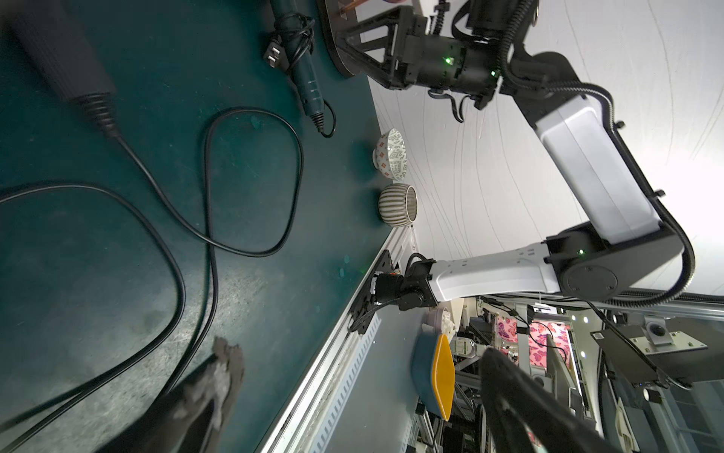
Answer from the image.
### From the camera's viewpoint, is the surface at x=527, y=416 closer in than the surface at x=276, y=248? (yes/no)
yes

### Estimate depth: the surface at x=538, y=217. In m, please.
0.655

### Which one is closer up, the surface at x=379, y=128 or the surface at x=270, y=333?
surface at x=270, y=333

